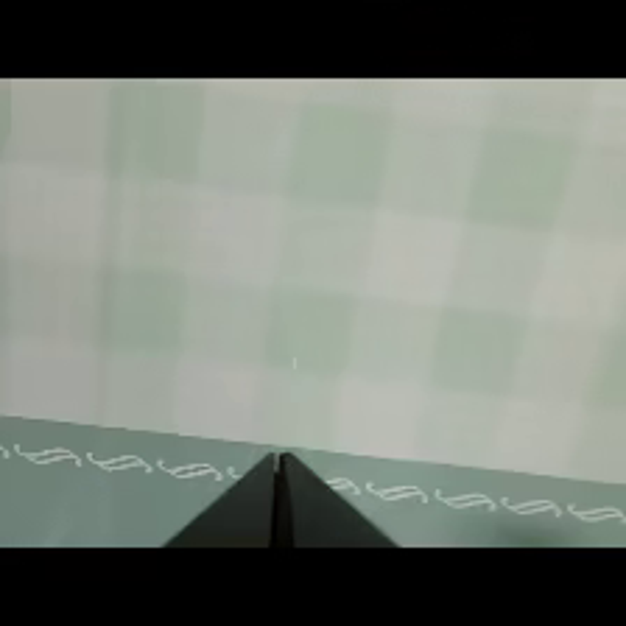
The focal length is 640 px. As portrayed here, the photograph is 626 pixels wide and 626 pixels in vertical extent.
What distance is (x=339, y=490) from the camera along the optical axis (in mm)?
344

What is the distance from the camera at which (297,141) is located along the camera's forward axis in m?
0.288

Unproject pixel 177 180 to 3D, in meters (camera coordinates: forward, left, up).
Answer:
(0.293, 0.043, 0.077)

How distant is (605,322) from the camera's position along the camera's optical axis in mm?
317

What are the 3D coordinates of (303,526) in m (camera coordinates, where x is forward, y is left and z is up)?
(0.145, -0.007, -0.041)

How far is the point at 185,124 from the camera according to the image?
0.285m

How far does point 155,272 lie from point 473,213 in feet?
0.501

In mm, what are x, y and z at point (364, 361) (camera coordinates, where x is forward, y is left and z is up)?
(322, -47, -7)

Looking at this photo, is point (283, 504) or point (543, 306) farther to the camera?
point (543, 306)

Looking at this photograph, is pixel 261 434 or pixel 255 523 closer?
pixel 255 523

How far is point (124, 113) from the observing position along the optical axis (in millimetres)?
283

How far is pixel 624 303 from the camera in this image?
1.031ft

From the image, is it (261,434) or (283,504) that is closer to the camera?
(283,504)

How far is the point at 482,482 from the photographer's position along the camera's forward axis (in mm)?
343

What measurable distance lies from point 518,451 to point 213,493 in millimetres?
163

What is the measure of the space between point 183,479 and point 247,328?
0.090 m

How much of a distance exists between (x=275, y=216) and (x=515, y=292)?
12.3 cm

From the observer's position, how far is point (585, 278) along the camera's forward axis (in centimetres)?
31.0

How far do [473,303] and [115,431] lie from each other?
192 mm

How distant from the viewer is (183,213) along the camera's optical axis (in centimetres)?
29.8

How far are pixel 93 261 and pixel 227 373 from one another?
0.277ft
